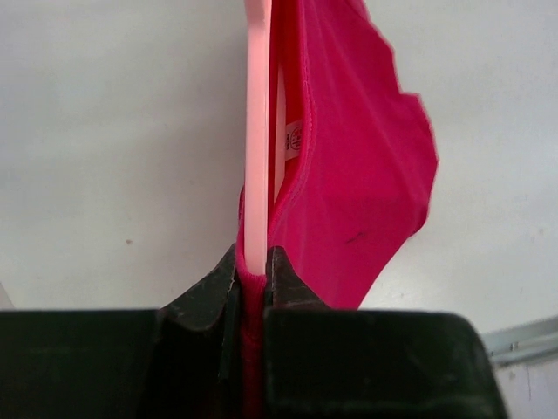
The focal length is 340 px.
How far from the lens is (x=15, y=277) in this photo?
413 millimetres

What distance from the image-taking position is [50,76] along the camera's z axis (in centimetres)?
44.6

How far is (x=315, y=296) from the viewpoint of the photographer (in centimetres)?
8.9

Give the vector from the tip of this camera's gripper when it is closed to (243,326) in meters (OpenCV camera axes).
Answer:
(-0.003, 0.017, -0.047)

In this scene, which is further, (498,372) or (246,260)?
(498,372)

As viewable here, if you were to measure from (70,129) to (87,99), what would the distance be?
0.148ft

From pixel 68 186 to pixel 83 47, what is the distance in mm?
189

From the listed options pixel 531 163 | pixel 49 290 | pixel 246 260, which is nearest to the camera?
pixel 246 260

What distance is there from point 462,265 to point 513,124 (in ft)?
0.686

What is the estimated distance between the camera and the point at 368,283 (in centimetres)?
41.4

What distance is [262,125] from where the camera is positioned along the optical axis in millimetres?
118

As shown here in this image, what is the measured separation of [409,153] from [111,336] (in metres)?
0.447

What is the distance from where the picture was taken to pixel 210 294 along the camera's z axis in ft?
0.293

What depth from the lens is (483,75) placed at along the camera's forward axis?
47.0 cm

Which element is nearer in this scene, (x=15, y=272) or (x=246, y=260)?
(x=246, y=260)

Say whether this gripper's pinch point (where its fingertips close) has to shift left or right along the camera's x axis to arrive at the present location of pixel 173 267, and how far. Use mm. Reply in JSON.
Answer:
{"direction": "left", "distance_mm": 116}

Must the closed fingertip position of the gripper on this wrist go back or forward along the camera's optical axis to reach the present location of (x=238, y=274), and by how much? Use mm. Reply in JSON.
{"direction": "back", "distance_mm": 43}

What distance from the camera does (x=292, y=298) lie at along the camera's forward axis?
8.6 centimetres

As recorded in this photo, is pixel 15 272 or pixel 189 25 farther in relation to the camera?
pixel 189 25

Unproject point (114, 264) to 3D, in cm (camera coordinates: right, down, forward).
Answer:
(-19.5, 6.3, 42.0)

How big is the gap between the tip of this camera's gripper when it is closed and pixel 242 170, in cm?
30.1

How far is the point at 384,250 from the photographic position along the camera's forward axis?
42.2 cm

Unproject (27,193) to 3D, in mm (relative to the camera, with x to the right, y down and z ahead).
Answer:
(-309, -25, 427)

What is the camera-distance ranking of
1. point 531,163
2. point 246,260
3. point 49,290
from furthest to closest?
1. point 531,163
2. point 49,290
3. point 246,260

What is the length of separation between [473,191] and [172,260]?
0.401 meters

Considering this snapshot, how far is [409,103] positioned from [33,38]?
0.506m

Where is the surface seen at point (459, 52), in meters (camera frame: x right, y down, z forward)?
(0.261, -0.223, 0.472)
